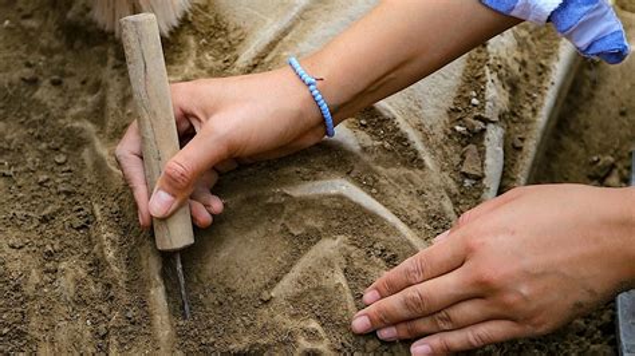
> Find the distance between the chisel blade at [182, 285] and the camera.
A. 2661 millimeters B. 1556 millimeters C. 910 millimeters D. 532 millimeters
C
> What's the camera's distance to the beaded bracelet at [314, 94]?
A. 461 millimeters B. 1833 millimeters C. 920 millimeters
C
